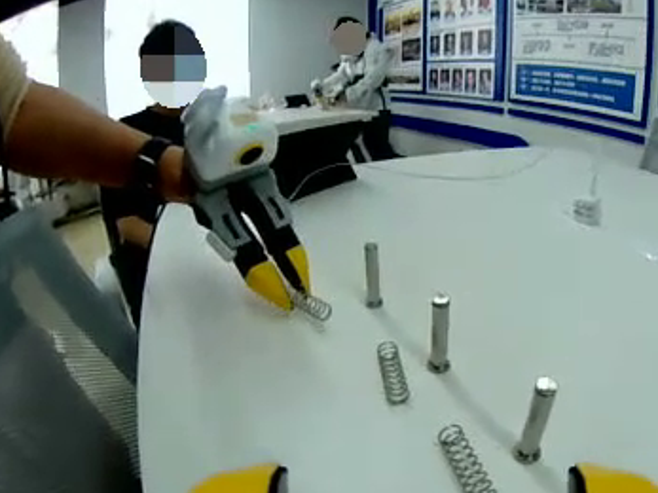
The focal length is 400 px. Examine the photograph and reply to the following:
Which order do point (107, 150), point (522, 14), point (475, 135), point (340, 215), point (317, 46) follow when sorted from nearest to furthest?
1. point (107, 150)
2. point (340, 215)
3. point (522, 14)
4. point (475, 135)
5. point (317, 46)

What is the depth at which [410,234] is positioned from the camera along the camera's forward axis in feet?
1.649

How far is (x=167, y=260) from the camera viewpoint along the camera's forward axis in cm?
50.6

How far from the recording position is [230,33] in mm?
4014

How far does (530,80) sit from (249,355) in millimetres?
2874

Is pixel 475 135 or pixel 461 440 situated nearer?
pixel 461 440

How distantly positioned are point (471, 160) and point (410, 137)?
3.469m

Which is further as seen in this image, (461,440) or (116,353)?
(116,353)

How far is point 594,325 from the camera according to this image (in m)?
0.281

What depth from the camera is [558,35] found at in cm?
205.6

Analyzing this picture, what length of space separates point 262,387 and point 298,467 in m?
0.077

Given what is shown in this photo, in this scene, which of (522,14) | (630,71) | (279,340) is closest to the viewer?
(279,340)

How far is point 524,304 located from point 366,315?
144 mm

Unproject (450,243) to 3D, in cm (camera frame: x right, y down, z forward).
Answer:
(14.4, -0.4, 46.3)

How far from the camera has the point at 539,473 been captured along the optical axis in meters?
0.171

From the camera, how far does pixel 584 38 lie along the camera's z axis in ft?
6.143

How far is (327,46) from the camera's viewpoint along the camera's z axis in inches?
175.83

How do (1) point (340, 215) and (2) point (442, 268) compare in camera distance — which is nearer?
(2) point (442, 268)

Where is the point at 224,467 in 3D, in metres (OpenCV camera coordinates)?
(-0.069, 0.127, 0.208)

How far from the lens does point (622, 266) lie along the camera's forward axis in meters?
0.370

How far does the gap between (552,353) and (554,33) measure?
8.844 ft

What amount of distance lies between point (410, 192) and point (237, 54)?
424.8 centimetres

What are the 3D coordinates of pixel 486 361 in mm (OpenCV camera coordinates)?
(113, 84, 266)
